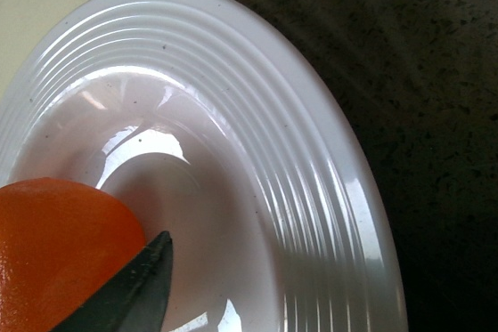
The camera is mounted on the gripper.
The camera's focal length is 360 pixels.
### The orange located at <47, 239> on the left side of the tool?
Yes

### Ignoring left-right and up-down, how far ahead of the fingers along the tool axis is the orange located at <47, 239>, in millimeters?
Approx. 9 mm

